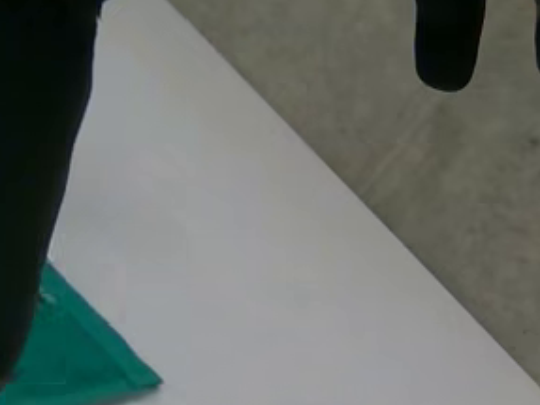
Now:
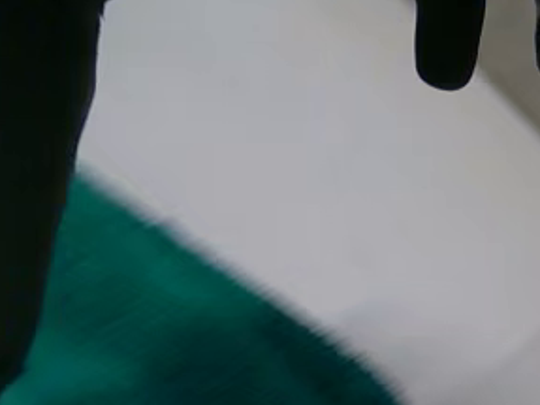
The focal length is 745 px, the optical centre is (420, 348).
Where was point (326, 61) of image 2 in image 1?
[260, 227]
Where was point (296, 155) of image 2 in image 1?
[236, 321]
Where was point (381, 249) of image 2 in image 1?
out of view
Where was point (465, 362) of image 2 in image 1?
out of view
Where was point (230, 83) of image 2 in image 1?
[171, 249]
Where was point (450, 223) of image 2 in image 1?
[383, 389]
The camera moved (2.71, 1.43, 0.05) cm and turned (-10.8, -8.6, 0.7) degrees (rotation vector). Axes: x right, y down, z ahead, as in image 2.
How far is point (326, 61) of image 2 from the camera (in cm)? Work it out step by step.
In image 1: (260, 227)
Lens distortion: small
Without the rotation = (260, 227) rotated by (10.8, 8.6, -0.7) degrees = (367, 82)
Shift in x = 367 - 326 = 41 px
Pixels from centre = 367 - 420 = -53 px
Depth = (focal length * move right - pixels from centre * move ahead) / shift = (745 * 2.71 - (-53) * 0.05) / 41 = (2018.95 - (-2.65)) / 41 = 2021.6 / 41 = 49.3 cm
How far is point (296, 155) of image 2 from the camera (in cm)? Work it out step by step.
In image 1: (236, 321)
Lens distortion: small
Without the rotation = (236, 321) rotated by (10.8, 8.6, -0.7) degrees = (347, 182)
Shift in x = 347 - 296 = 51 px
Pixels from centre = 347 - 420 = -73 px
Depth = (focal length * move right - pixels from centre * move ahead) / shift = (745 * 2.71 - (-73) * 0.05) / 51 = (2018.95 - (-3.65)) / 51 = 2022.6 / 51 = 39.7 cm
